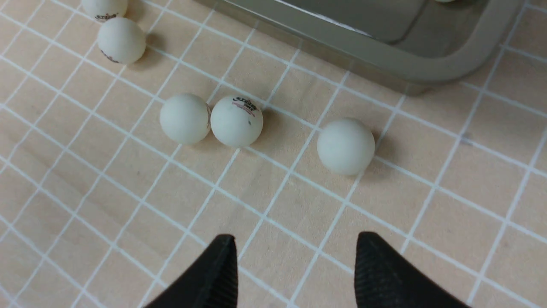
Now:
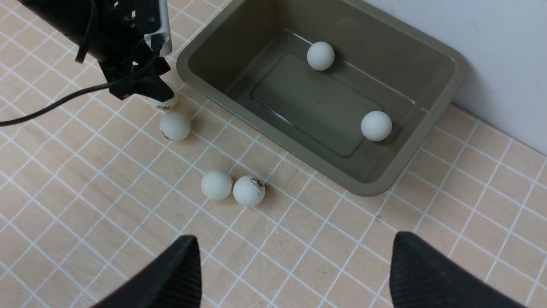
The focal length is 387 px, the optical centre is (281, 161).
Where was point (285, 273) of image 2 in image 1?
[310, 252]
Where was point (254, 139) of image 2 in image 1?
[244, 43]
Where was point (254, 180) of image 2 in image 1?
[240, 101]
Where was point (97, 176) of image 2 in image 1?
[30, 131]
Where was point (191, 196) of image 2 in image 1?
[156, 143]
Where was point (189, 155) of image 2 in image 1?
[150, 84]
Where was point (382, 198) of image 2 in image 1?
[469, 102]
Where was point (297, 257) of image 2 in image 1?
[328, 222]
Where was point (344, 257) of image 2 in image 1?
[410, 214]
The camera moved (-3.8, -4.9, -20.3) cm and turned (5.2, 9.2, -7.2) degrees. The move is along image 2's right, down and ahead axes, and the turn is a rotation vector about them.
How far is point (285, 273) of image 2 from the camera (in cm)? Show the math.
Same point in image 1: (310, 252)
Lens distortion: small
Corrected for the turn = (310, 252) rotated by (-5.2, -9.2, 7.2) degrees = (234, 289)
Parallax in x = 234 − 285 = -51 px
Pixels from centre = 234 − 281 = -47 px
Depth = (focal length × move right − pixels from centre × move ahead) ÷ parallax = (387 × (-3.8) − (-47) × (-20.3)) ÷ (-51) = (-1470.6 − 954.1) ÷ (-51) = -2424.7 ÷ (-51) = 47.5 cm
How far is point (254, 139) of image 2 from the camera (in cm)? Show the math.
Same point in image 1: (244, 43)
Lens distortion: small
Corrected for the turn = (244, 43) rotated by (-5.2, -9.2, 7.2) degrees = (195, 70)
Parallax in y = 70 − 139 = -69 px
Pixels from centre = 70 − 161 = -91 px
Depth = (focal length × move down − pixels from centre × move ahead) ÷ parallax = (387 × (-4.9) − (-91) × (-20.3)) ÷ (-69) = (-1896.3 − 1847.3) ÷ (-69) = -3743.6 ÷ (-69) = 54.3 cm
